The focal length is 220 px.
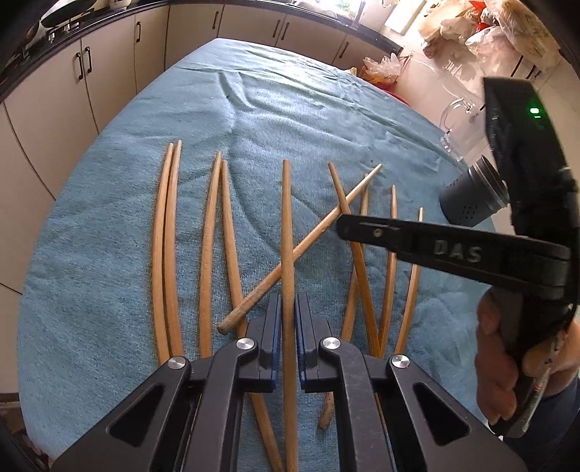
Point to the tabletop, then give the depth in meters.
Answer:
[109, 236], 0.116 meters

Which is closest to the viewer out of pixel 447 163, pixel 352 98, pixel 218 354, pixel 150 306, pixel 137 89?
pixel 218 354

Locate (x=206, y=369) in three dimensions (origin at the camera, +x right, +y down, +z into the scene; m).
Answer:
(-0.030, 0.047, 0.068)

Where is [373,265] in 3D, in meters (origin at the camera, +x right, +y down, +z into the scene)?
(0.073, 0.020, 0.178)

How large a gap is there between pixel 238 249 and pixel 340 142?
0.590 feet

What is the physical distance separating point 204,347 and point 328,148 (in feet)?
0.719

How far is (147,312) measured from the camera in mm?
108

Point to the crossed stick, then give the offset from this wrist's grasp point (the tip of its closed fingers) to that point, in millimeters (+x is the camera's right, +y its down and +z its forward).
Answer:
[308,241], offset (15, -35, 26)

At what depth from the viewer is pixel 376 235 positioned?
0.418ft

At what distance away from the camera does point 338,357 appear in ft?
0.231

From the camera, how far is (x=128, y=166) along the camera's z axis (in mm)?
141

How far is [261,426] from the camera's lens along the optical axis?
96 millimetres

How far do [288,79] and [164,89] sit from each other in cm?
18.8

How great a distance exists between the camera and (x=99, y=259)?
0.353 feet

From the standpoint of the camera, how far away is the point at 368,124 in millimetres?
291

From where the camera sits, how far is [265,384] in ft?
0.217

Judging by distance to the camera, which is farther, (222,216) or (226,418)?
(222,216)

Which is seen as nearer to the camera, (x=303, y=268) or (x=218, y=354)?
(x=218, y=354)

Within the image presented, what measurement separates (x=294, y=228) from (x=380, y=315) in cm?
9.7
